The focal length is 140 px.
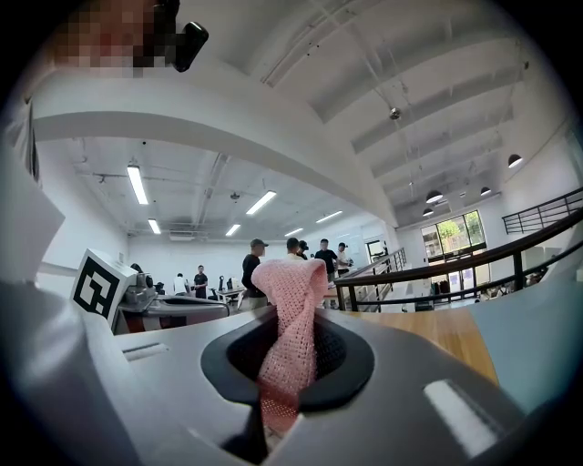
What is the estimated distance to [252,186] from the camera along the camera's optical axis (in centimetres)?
409.9

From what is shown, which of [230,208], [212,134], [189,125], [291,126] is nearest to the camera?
[189,125]

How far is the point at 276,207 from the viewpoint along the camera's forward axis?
19.605 feet

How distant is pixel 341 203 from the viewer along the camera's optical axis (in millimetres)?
6086

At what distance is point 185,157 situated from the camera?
2208mm

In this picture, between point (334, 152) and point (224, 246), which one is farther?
point (224, 246)

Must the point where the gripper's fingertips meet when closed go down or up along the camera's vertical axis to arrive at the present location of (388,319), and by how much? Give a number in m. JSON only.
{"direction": "down", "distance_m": 0.505}

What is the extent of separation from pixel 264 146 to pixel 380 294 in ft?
9.54

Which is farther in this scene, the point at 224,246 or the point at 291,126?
the point at 224,246

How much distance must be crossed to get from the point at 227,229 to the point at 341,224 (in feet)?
18.27

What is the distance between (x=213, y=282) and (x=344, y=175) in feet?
20.52

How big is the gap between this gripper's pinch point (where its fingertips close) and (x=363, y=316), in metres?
1.13

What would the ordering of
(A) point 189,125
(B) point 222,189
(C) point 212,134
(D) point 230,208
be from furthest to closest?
(D) point 230,208, (B) point 222,189, (C) point 212,134, (A) point 189,125

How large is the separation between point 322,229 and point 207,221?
18.492 ft

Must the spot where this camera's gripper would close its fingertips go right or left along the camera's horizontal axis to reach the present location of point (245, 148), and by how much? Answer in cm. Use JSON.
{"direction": "left", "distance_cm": 36.4}

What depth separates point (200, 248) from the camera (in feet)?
18.39

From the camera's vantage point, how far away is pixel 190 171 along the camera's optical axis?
2.63 m

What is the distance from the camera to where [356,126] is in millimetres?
2450

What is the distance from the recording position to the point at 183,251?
5119mm

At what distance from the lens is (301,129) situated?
4.996ft

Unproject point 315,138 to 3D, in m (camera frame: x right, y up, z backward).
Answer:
(0.371, 1.432, -1.734)

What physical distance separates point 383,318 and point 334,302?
2.92 m

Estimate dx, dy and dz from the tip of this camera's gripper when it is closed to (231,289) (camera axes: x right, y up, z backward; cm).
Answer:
(-232.6, -205.3, -500.0)

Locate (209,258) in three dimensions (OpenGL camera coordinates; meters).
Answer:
(-3.665, -0.933, -5.699)

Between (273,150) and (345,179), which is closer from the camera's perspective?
(273,150)

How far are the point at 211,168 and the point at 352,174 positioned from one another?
3.10 m

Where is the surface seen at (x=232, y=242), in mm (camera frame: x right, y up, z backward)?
(-2841, -255, -6552)
